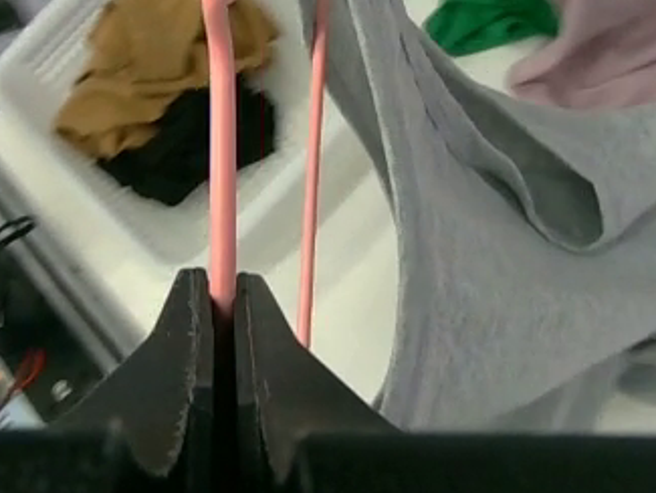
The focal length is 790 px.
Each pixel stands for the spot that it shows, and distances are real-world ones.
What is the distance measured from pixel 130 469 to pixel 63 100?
31.19 inches

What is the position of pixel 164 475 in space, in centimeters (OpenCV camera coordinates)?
(-0.9, 1.2, 4.3)

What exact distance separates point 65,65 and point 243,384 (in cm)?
74.9

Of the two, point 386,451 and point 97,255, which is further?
point 97,255

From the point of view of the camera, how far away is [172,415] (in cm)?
7.9

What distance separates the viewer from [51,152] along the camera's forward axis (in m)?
0.664

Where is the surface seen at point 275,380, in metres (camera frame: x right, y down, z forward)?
(-0.006, 0.015, 0.091)

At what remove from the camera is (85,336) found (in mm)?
696

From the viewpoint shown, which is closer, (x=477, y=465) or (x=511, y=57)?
(x=477, y=465)

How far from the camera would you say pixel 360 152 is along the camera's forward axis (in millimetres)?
693

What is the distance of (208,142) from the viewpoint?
0.681 metres

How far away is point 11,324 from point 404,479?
2.391 feet

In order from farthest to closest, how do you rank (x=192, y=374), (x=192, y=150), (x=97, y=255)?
(x=97, y=255) > (x=192, y=150) > (x=192, y=374)

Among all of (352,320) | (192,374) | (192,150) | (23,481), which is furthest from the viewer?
(192,150)

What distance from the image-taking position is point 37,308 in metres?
0.719

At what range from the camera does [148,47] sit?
64.3cm

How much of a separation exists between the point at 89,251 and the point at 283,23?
28.2cm

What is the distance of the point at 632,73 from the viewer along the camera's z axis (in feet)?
2.005

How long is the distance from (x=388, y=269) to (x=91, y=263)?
0.286 meters

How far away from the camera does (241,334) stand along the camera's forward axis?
0.354ft

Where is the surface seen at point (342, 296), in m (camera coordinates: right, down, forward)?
(0.010, 0.039, 0.643)

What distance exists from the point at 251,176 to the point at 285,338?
60.6 cm
